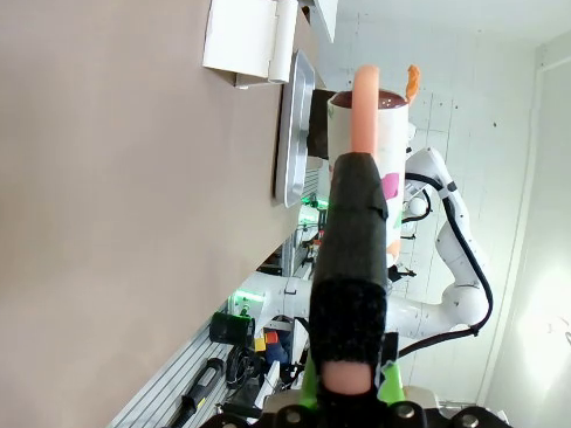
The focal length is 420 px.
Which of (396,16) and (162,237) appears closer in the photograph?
(162,237)

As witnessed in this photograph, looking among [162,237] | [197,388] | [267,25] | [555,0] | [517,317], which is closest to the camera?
[162,237]

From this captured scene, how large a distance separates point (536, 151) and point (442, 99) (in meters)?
1.017

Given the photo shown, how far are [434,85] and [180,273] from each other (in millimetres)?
3809

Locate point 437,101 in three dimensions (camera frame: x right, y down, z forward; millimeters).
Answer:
(1414, -1077, 3740)

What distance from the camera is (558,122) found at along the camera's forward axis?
9.731ft

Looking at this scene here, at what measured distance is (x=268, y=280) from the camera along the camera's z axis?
1210 millimetres

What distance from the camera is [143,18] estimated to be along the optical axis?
1.064 ft

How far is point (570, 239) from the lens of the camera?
262.8cm

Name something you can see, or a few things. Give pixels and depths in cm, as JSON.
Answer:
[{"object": "black-sleeved stick", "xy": [349, 257], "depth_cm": 10.7}]

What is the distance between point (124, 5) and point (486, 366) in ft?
15.062

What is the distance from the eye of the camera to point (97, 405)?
12.36 inches

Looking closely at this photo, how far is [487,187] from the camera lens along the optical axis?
368.0 centimetres

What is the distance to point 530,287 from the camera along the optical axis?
3276mm

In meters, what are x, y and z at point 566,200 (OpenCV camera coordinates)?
(2.143, -0.119, 2.753)

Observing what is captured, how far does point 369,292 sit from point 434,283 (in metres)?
3.997

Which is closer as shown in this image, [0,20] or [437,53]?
[0,20]

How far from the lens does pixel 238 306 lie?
1.144m
